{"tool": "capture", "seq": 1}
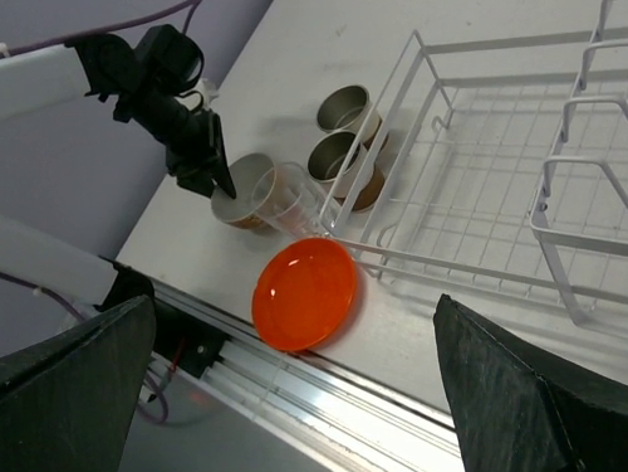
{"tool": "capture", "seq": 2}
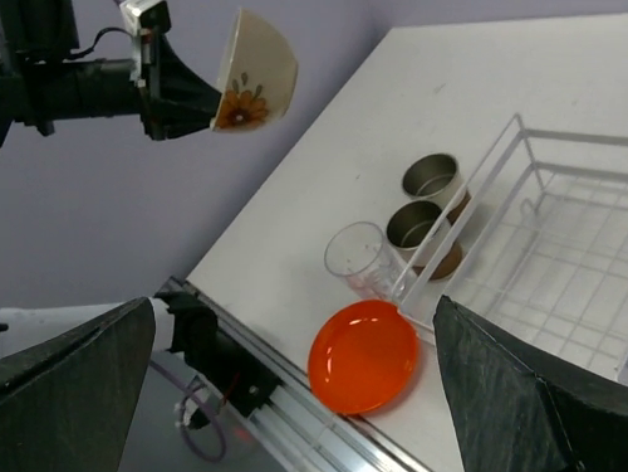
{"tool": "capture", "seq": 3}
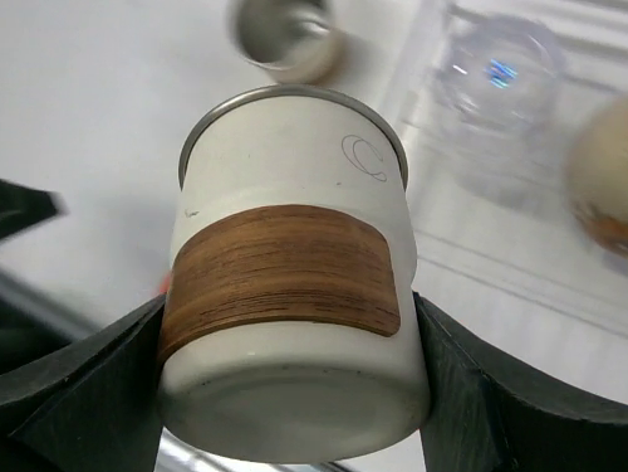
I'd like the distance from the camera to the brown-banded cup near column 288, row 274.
10.5 cm

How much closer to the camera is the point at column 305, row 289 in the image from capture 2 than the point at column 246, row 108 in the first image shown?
16.2 cm

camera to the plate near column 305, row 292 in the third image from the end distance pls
62.9 cm

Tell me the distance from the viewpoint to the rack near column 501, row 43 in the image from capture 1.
52.9 cm

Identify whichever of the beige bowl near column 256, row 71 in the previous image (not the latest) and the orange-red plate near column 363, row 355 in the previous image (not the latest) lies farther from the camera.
The orange-red plate

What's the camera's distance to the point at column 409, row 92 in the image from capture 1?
71.3 cm

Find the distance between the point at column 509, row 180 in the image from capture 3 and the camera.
39.2 cm

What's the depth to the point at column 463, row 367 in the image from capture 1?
12.2 cm

